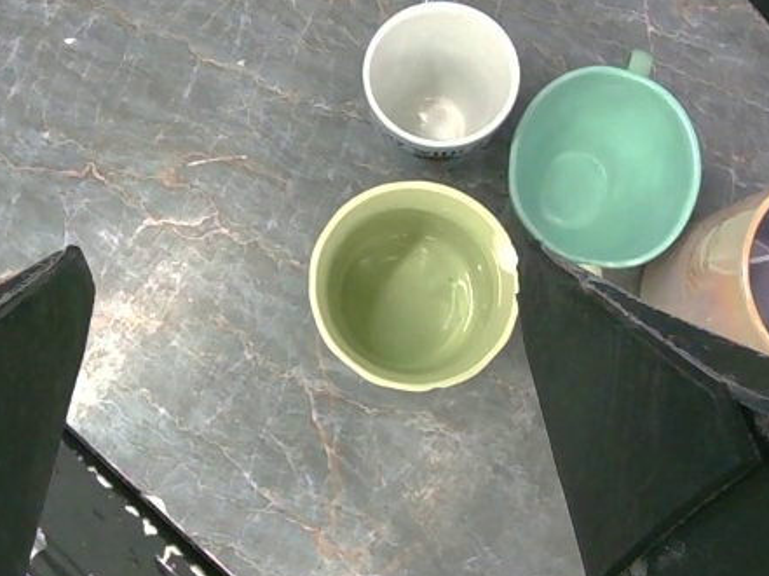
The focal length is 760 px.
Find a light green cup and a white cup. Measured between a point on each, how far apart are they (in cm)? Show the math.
Light green cup: pixel (604, 150), depth ≈ 39.2 cm
White cup: pixel (440, 54), depth ≈ 37.2 cm
Gap across the image ≈ 10.0 cm
Depth gap = 39.2 - 37.2 = 2.0 cm
Straight-line distance = sqrt(gap across the image^2 + depth gap^2) = sqrt(10.0^2 + 2.0^2) = 10.2 cm
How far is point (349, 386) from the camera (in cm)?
39.0
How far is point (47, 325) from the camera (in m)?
0.123
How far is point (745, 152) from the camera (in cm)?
40.1
